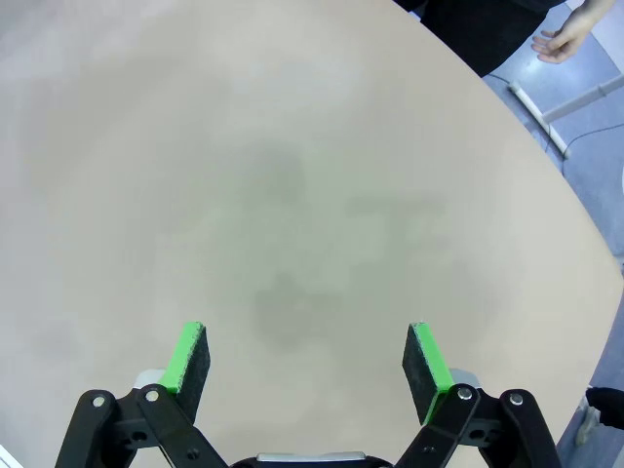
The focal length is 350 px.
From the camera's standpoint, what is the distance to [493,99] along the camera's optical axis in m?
0.341

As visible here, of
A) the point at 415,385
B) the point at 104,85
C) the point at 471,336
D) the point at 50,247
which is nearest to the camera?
the point at 415,385

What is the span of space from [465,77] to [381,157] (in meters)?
0.154

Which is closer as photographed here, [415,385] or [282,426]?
[415,385]

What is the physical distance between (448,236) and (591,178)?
6.309 ft

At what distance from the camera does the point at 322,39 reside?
30.1 centimetres

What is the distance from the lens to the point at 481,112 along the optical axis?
13.09 inches

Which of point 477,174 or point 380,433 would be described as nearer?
point 380,433

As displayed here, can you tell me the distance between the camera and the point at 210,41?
0.907 feet

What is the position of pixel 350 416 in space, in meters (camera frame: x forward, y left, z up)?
(0.269, -0.031, -0.146)

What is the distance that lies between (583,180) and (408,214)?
186.7 centimetres

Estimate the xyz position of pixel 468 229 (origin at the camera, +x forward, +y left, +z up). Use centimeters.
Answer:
(31.1, -14.5, 1.0)

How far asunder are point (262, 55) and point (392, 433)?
1.159ft

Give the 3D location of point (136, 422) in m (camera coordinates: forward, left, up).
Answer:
(0.082, 0.049, -0.051)

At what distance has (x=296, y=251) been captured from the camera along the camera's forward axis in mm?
273

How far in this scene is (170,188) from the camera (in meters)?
0.257

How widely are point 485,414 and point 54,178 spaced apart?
0.318 metres

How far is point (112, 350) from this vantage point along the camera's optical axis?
233 mm

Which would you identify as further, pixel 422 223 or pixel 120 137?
pixel 422 223

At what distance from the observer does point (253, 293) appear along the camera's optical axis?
0.262m

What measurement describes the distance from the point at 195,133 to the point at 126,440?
0.236 metres

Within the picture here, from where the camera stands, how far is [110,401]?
0.082 m

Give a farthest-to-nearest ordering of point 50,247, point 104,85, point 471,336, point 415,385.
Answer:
point 471,336
point 104,85
point 50,247
point 415,385
